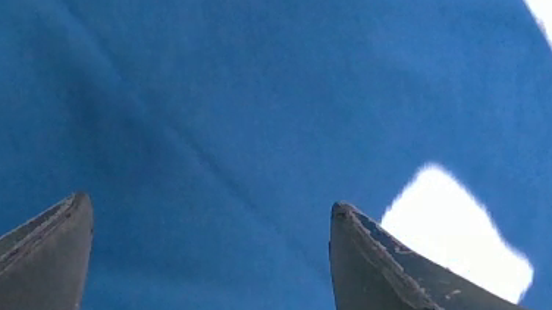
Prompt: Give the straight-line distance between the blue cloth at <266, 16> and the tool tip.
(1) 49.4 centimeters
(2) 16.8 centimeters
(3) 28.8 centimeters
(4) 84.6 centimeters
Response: (2) 16.8 centimeters

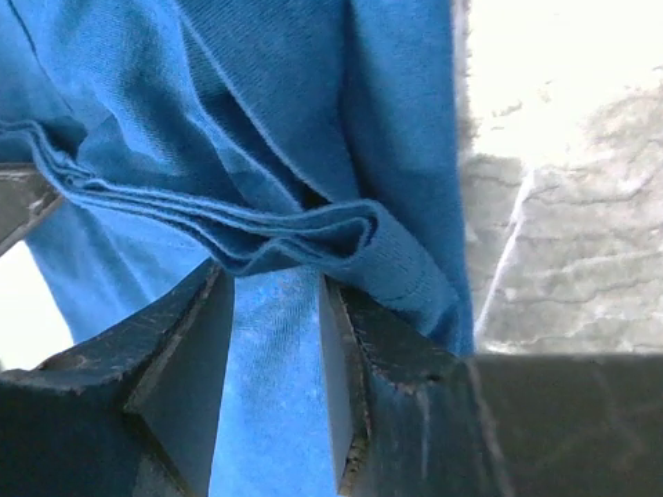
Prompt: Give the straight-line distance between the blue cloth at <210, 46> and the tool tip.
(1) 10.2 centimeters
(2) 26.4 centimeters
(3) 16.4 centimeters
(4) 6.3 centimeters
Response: (4) 6.3 centimeters

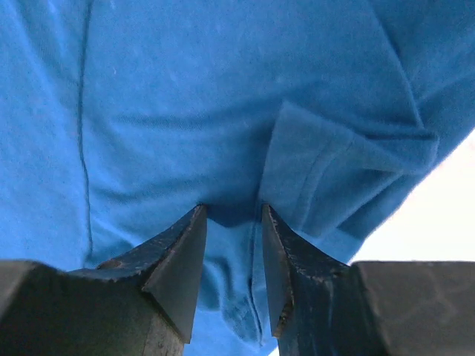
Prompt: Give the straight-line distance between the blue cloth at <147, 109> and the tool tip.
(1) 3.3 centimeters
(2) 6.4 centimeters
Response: (2) 6.4 centimeters

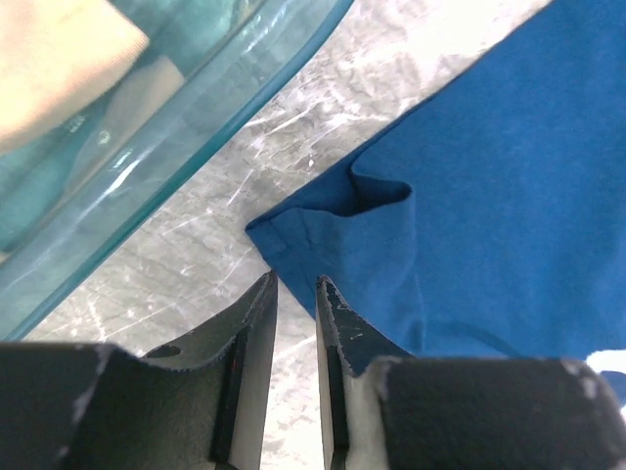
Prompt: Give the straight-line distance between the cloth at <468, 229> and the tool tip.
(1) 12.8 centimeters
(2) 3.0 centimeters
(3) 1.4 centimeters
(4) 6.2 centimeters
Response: (1) 12.8 centimeters

